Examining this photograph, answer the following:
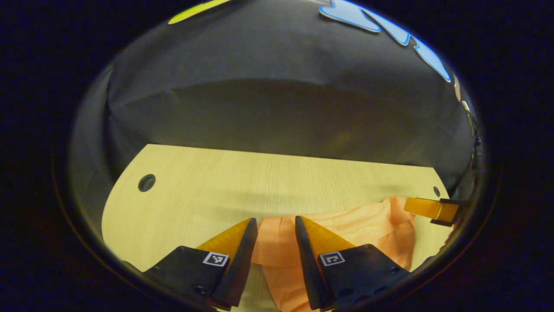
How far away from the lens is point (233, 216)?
19.8 centimetres

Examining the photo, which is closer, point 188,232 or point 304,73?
point 188,232

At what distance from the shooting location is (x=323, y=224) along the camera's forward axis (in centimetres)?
18.2

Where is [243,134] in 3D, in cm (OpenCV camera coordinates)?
(-7.5, -6.0, 29.7)

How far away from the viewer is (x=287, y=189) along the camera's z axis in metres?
0.25

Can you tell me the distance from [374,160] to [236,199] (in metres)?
0.38

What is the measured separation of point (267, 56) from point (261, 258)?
1.148 feet

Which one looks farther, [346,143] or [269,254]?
[346,143]

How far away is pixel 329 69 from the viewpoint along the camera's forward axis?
0.19 m

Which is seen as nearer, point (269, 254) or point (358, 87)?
point (269, 254)

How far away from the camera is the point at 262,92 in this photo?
0.753 ft

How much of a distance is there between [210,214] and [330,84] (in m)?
0.34

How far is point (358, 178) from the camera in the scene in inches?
11.32

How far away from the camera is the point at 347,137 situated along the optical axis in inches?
11.50

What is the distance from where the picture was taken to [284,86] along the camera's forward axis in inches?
8.74

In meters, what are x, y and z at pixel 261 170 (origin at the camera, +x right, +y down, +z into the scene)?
(-0.034, 0.028, 0.285)

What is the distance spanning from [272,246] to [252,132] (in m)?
0.25

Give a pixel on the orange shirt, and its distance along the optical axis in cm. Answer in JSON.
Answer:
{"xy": [346, 230], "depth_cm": 17.3}
